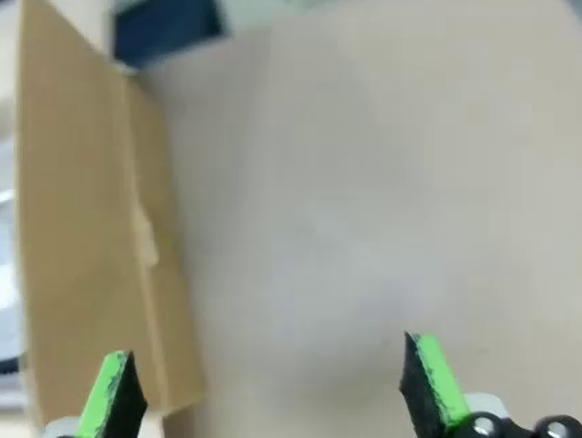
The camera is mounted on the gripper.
Is point x=392, y=45 more remote from the camera than point x=145, y=281? Write 1 for yes and 0 for no.
1
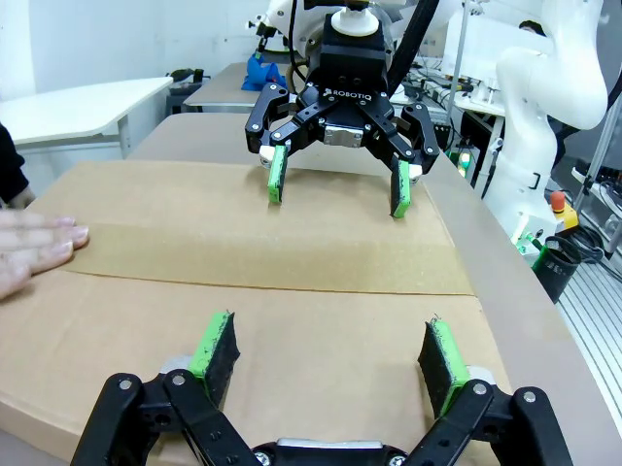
Is point x=431, y=232 more remote from the camera than point x=482, y=27? Write 1 for yes and 0 for no.
0
